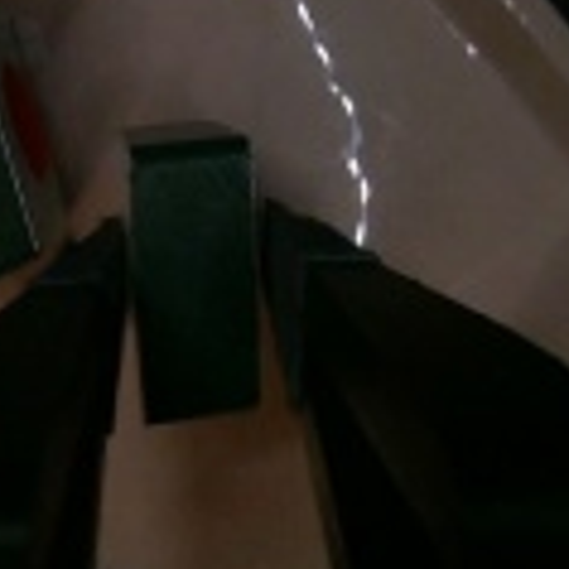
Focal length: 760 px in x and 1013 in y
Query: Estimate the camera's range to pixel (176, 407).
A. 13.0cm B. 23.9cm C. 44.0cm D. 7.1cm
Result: A. 13.0cm
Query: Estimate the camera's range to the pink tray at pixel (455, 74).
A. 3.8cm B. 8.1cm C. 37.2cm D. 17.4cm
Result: D. 17.4cm
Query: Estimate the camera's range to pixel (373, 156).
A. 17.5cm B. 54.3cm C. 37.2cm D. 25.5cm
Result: A. 17.5cm
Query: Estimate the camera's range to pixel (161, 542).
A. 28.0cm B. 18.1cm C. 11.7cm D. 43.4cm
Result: B. 18.1cm
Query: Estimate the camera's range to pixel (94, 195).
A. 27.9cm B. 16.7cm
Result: B. 16.7cm
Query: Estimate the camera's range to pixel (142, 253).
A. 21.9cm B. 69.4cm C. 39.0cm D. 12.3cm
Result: D. 12.3cm
